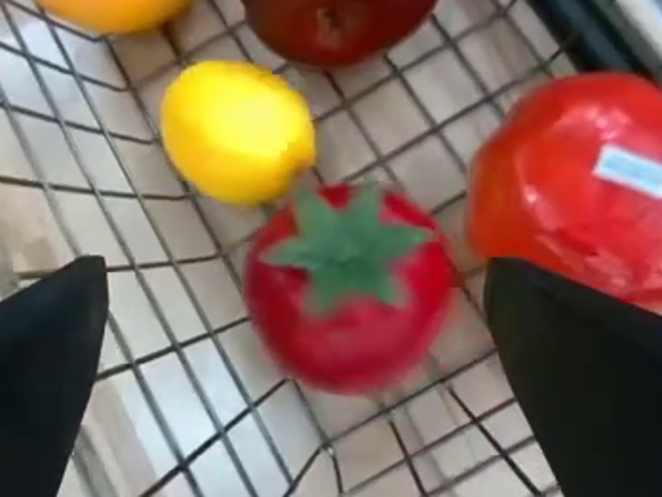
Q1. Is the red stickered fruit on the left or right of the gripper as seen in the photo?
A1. right

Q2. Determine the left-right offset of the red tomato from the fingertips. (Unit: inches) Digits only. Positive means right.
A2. 0.7

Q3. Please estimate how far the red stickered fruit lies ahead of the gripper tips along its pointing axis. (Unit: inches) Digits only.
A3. 2.8

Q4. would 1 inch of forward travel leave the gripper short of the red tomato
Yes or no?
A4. Yes.

